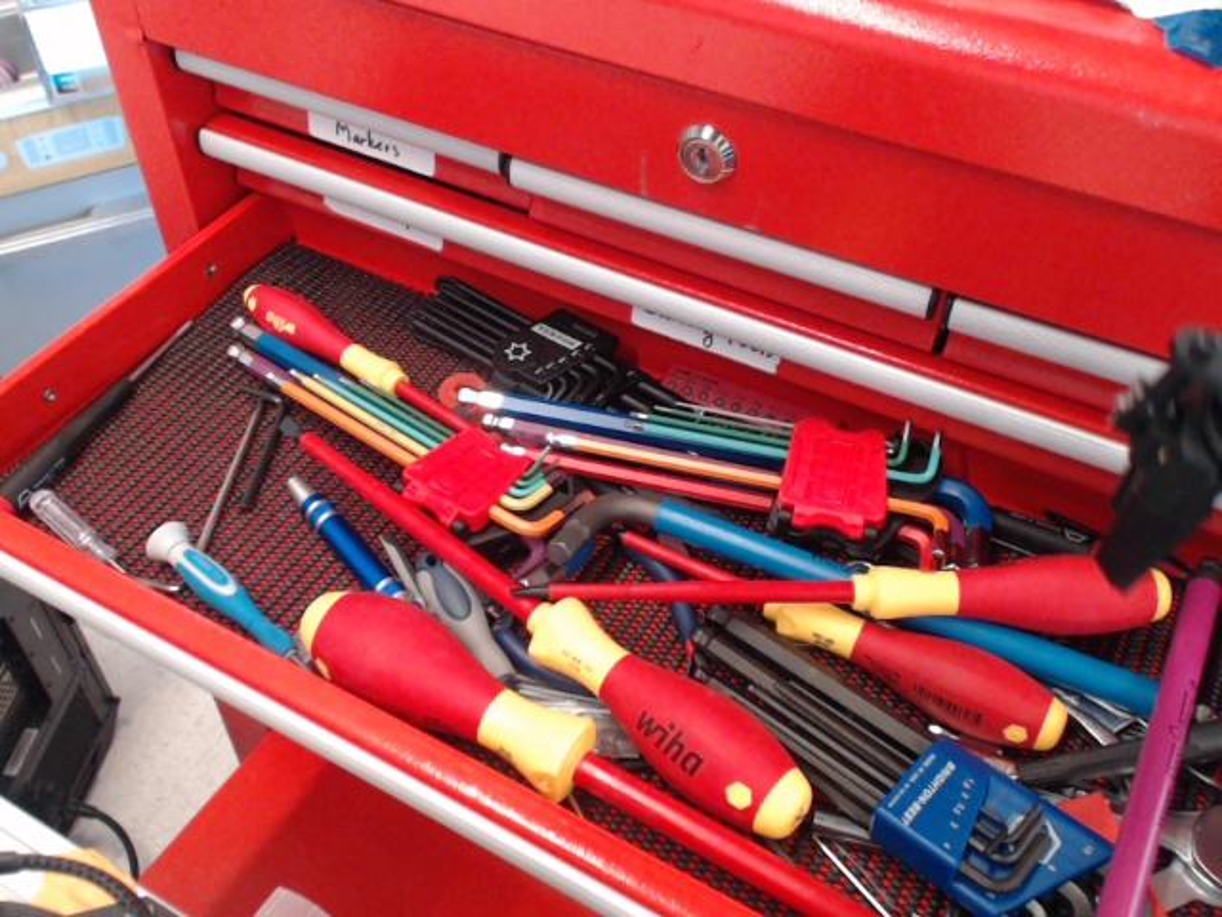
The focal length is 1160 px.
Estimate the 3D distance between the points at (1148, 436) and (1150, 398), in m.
0.01
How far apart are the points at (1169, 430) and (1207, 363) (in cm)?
2.1
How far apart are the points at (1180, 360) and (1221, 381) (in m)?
0.009
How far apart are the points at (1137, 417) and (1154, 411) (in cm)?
0.4
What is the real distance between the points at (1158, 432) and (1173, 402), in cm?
0.8
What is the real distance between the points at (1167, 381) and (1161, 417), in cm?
0.9
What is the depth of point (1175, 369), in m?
0.25
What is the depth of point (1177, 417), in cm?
26.1
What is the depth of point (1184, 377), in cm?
25.3
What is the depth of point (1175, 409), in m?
0.26
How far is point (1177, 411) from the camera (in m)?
0.26
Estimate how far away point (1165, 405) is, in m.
0.26
